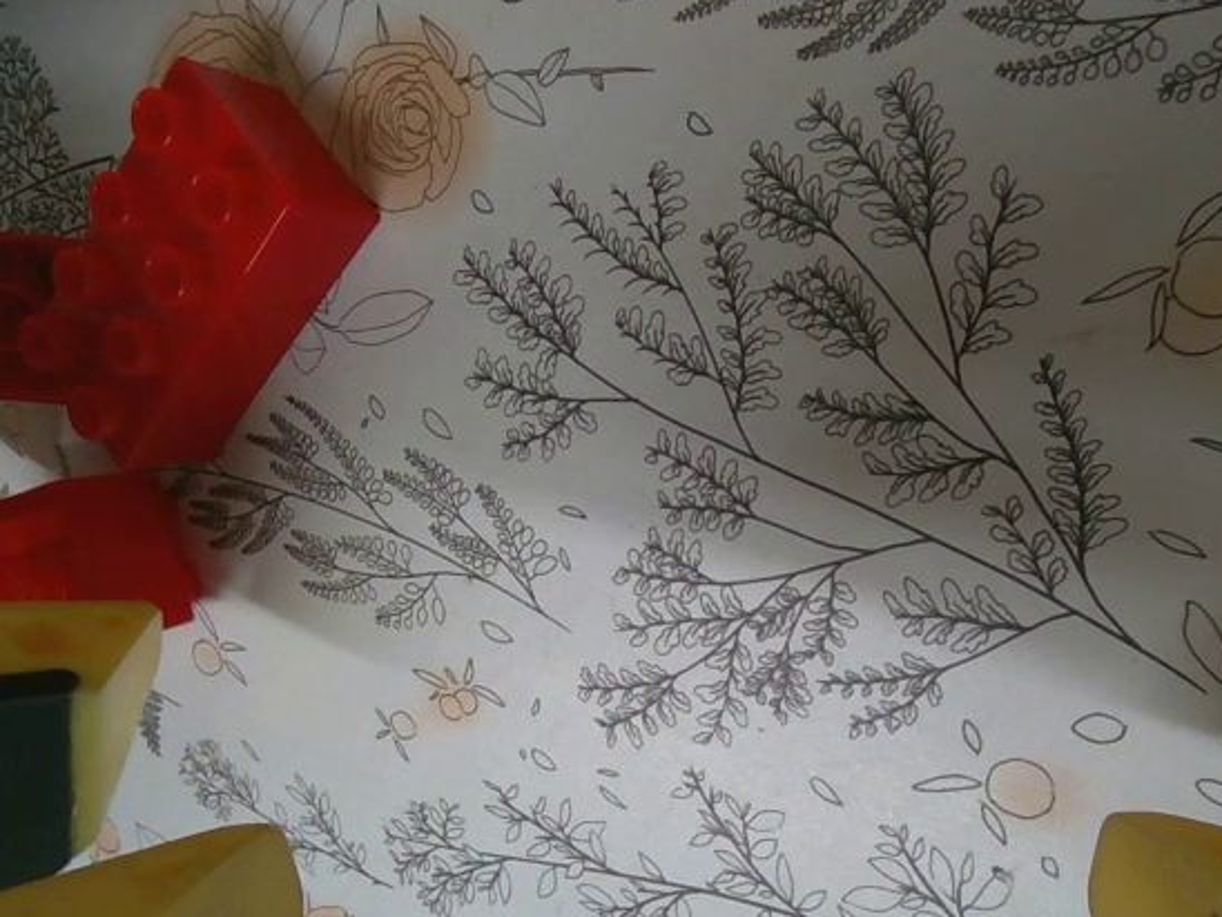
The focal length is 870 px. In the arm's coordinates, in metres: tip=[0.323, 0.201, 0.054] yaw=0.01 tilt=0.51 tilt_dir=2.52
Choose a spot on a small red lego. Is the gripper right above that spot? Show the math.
Small red lego: at (90, 538)
Spot straight below the gripper: (804, 725)
Gap right in the image ≈ -0.139 m
Gap up in the image ≈ 0.023 m
Image right, in the arm's axes = (cos(yaw), sin(yaw)) = (cos(0.01), sin(0.01)) = (1.000, 0.010)
Image up, in the arm's axes = (-sin(yaw), cos(yaw)) = (-0.010, 1.000)
Move = gap right · image right + gap up · image up = -0.139 · (1.000, 0.010) + 0.023 · (-0.010, 1.000) = (-0.139, 0.022) m
New position = tip + move = (0.323, 0.201) + (-0.139, 0.022) = (0.184, 0.223) m
Length of the move = √((-0.139)² + 0.022²) = 0.141 m
Lined up (within 0.02 m)? 0.141 ≥ 0.02, so no
